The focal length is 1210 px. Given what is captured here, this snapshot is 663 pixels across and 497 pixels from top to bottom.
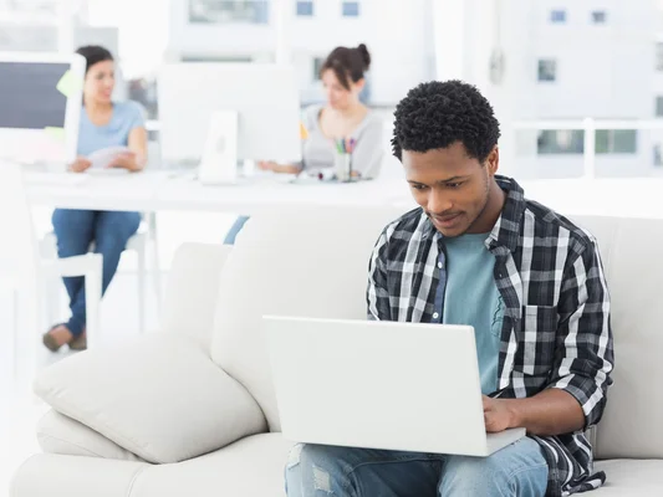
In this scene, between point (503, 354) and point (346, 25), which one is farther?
point (346, 25)

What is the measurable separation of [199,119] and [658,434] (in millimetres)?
2536

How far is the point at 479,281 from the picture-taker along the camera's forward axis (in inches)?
79.6

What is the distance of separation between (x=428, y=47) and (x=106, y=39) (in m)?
1.70

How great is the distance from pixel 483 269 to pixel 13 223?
2.22 meters

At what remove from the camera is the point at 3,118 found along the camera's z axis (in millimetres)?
4262

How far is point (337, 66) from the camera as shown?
4703 millimetres

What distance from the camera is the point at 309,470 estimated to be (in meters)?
1.82

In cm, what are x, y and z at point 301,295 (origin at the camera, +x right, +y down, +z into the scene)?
(-6, 9, 233)

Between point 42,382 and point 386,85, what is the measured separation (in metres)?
4.56

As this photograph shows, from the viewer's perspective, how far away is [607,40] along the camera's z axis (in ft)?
18.9

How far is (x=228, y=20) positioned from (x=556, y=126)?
6.08ft

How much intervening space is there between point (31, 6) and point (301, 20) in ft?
4.64

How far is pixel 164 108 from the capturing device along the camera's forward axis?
4.29m

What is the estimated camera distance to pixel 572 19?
568 centimetres

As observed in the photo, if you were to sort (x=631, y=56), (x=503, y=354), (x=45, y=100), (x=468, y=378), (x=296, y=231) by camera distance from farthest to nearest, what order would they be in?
(x=631, y=56) > (x=45, y=100) > (x=296, y=231) > (x=503, y=354) > (x=468, y=378)

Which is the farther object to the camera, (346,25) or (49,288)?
(346,25)

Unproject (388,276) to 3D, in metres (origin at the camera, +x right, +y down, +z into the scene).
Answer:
(0.10, 0.05, 2.11)

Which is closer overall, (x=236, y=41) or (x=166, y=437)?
(x=166, y=437)

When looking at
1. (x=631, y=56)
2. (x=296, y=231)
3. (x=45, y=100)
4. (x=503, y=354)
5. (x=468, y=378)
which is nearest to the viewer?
(x=468, y=378)

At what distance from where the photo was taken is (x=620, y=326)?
214 cm

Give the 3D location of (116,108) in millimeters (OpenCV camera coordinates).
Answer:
(-897, -584, 5043)

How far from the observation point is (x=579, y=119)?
5913 mm
